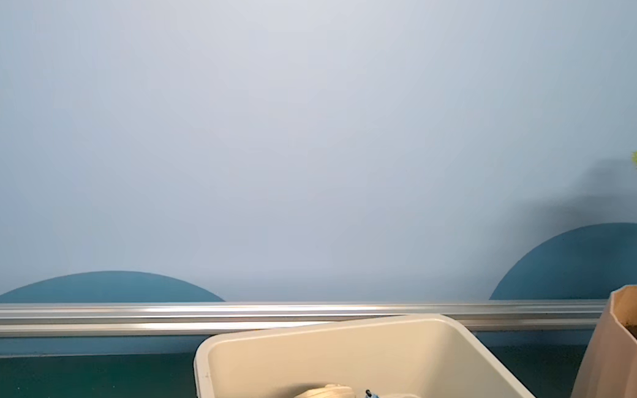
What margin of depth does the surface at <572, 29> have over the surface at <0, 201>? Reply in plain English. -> The additional distance from the camera to the surface at <572, 29>, beyond the surface at <0, 201>, is 89mm.
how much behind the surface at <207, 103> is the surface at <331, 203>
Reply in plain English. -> Taking the surface at <207, 103> as the reference, the surface at <331, 203> is farther away by 81mm.
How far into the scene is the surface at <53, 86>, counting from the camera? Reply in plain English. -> In this image, the depth of the surface at <53, 86> is roughly 387mm.
